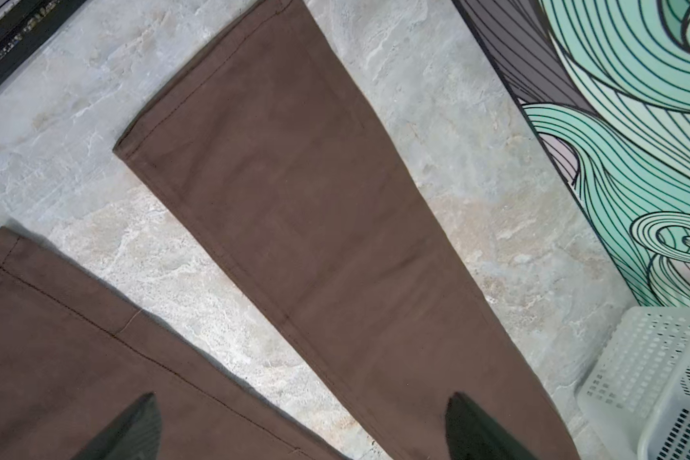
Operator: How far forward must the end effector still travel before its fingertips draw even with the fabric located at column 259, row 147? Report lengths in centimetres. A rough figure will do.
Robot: 25 cm
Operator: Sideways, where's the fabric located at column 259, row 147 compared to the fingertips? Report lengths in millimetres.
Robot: left 38 mm
